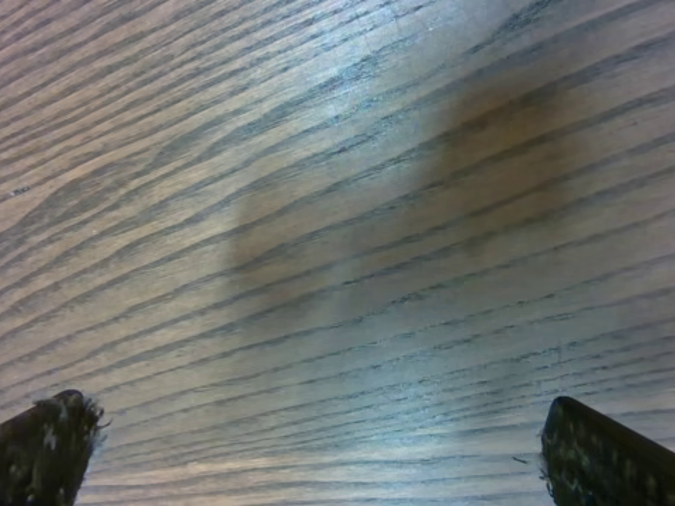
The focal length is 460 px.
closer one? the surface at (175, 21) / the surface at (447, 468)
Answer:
The surface at (175, 21).
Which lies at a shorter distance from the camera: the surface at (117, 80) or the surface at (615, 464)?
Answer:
The surface at (615, 464).
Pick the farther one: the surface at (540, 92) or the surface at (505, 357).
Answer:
The surface at (505, 357).
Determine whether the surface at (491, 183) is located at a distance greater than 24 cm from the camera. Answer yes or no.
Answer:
No.
